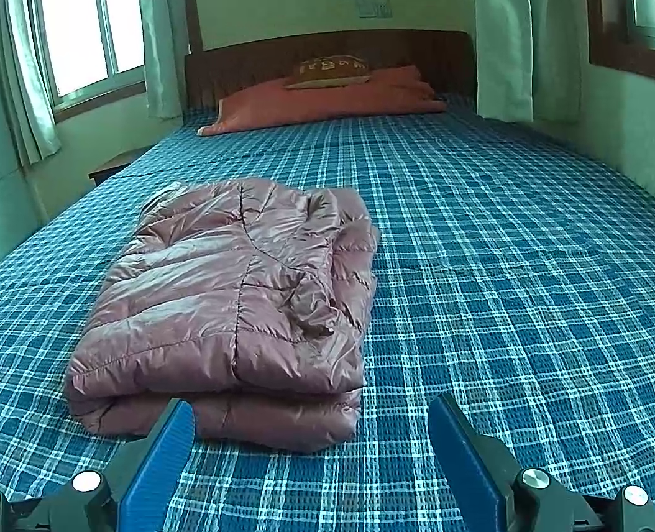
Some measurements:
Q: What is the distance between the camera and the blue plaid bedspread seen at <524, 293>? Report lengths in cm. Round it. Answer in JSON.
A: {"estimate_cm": 40}
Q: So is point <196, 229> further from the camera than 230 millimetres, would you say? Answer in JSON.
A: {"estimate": true}
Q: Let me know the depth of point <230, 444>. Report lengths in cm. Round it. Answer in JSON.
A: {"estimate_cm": 27}
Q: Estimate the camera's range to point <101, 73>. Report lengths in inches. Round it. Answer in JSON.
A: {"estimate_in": 74}
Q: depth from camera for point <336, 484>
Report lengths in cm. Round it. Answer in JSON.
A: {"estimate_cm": 24}
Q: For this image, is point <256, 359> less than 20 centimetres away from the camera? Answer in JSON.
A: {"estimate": false}
